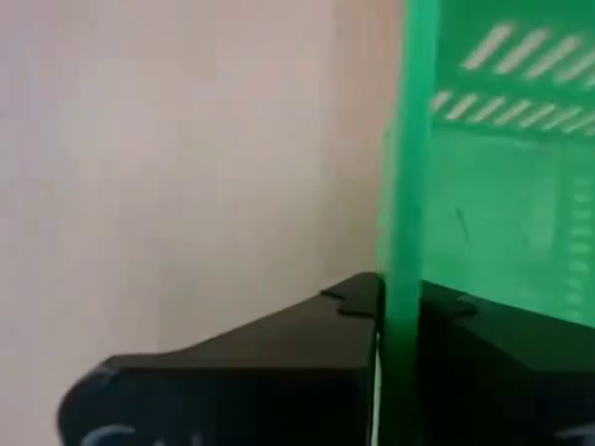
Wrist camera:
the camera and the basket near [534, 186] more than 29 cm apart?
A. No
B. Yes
A.
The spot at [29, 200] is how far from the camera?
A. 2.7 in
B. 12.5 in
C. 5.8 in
C.
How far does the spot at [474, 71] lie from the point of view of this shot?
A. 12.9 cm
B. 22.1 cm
A.
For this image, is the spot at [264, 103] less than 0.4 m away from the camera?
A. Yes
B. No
A.
